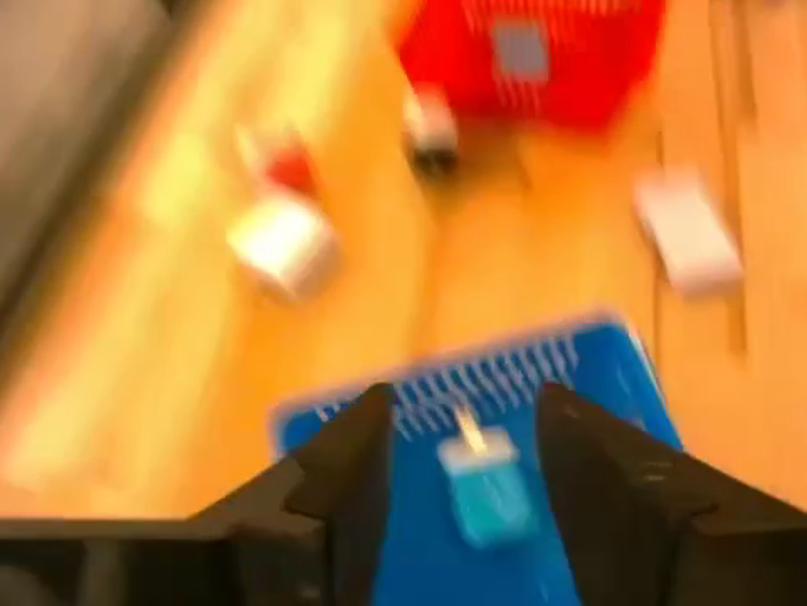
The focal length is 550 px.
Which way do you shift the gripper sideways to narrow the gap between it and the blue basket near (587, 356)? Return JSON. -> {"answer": "right"}
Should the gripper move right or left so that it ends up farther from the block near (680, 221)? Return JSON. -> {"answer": "left"}
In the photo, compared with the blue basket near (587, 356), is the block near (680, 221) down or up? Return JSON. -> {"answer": "up"}
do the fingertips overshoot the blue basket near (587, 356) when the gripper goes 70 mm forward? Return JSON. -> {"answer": false}
